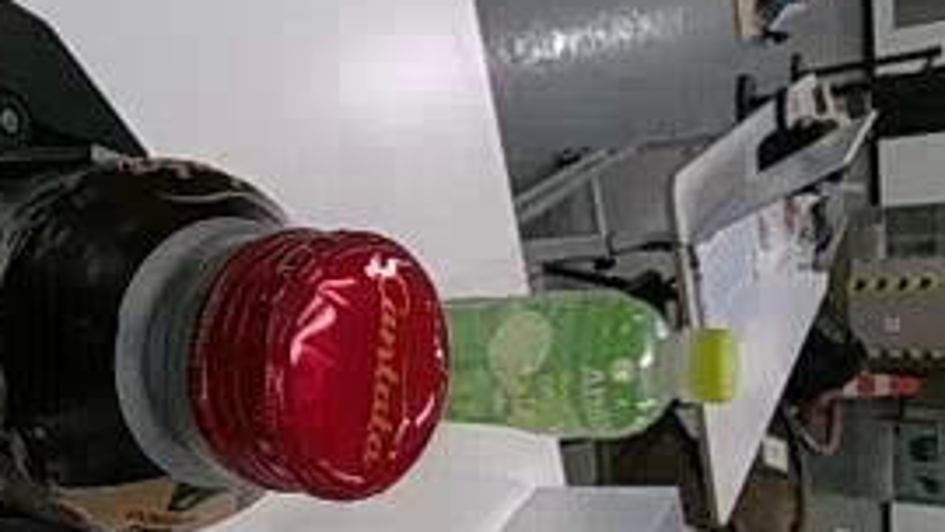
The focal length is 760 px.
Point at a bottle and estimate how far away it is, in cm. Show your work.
Position in the image: (572, 362)
Endpoints: (593, 292), (593, 435)
Span in pixels = 435 - 292 = 143 px
Actual span ≈ 6.0 cm
Depth = focal length × actual span / span in pixels = 760 × 6.0 / 143 = 31.9 cm
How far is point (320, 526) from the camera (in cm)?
31.7
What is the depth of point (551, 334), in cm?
31.0
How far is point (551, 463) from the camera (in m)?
0.499
